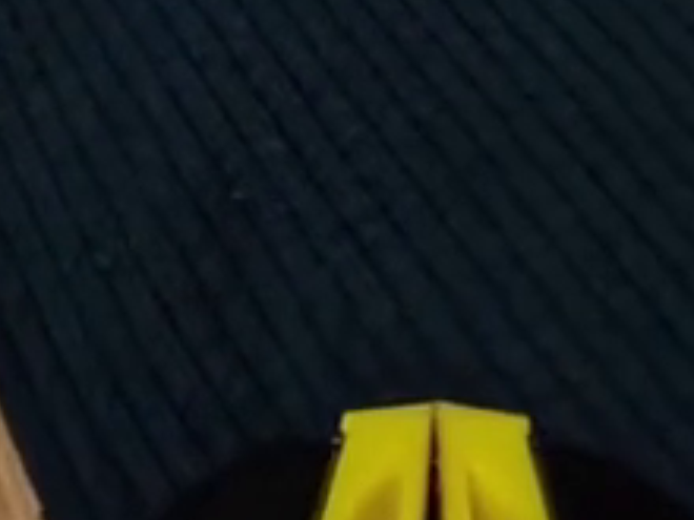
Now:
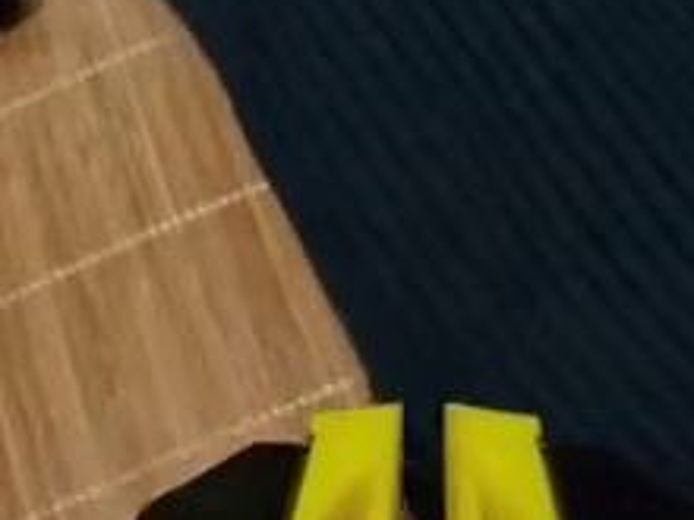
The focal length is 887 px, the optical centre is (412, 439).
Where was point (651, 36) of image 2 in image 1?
[415, 76]
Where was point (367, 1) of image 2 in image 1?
[83, 75]
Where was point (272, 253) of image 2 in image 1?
out of view
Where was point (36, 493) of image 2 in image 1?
out of view
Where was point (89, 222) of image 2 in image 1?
out of view
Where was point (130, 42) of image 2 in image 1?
out of view
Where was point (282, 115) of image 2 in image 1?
out of view
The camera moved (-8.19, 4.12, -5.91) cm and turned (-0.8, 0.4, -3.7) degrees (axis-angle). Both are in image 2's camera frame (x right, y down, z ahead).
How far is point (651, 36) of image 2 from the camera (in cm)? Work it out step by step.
In image 1: (415, 76)
Lens distortion: too large to triangulate
Depth ~ 30.1 cm
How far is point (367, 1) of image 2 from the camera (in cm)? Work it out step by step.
In image 1: (83, 75)
Lens distortion: too large to triangulate
Depth ~ 31.6 cm
